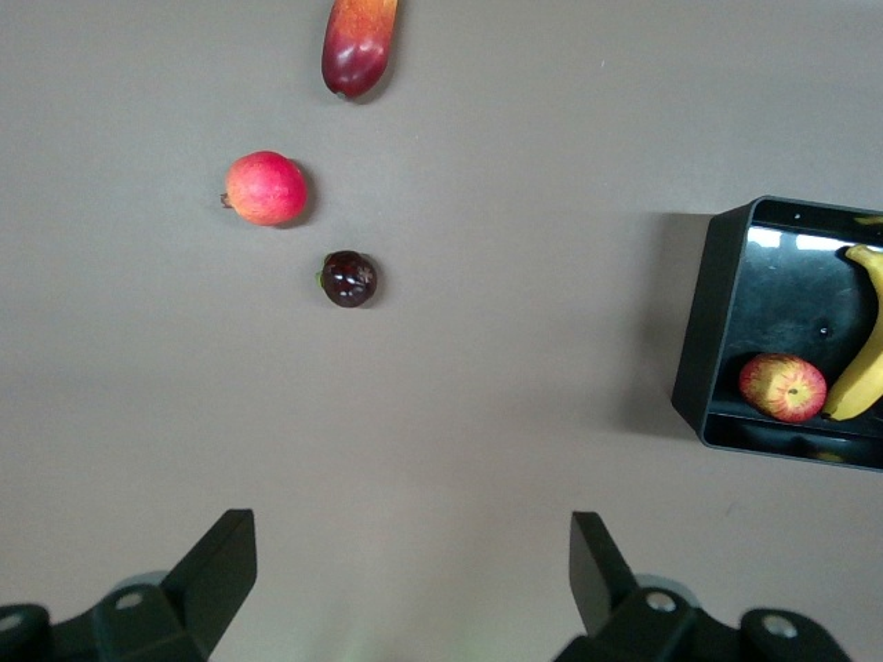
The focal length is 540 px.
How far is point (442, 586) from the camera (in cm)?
66.6
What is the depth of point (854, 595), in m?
0.650
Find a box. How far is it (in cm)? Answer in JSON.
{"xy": [704, 331], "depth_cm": 55.3}
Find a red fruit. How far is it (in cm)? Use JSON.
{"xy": [265, 188], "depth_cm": 53.5}
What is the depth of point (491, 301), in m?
0.605
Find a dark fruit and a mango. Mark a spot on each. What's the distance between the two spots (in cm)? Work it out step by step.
Dark fruit: pixel (348, 279), depth ≈ 55.7 cm
Mango: pixel (356, 42), depth ≈ 51.7 cm
Offset in the image plane ≈ 22.8 cm
Depth offset = 55.7 - 51.7 = 4.0 cm
Distance = √(offset in the image plane² + depth offset²) = √(22.8² + 4.0²) = 23.1 cm
